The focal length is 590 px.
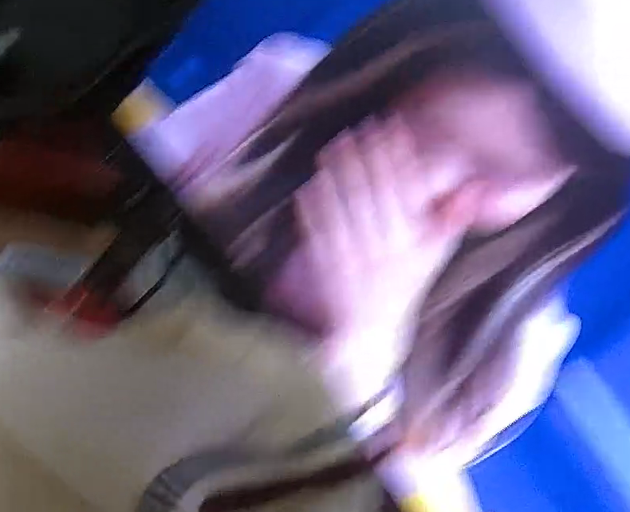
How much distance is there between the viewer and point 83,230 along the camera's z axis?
1.220 feet

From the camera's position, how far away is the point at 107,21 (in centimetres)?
40.8

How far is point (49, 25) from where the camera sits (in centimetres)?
38.3

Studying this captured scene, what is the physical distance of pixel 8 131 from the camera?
35.4cm

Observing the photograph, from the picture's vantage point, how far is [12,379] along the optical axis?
24.8cm

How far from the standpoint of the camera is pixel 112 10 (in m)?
0.408

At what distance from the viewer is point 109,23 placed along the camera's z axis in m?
0.409
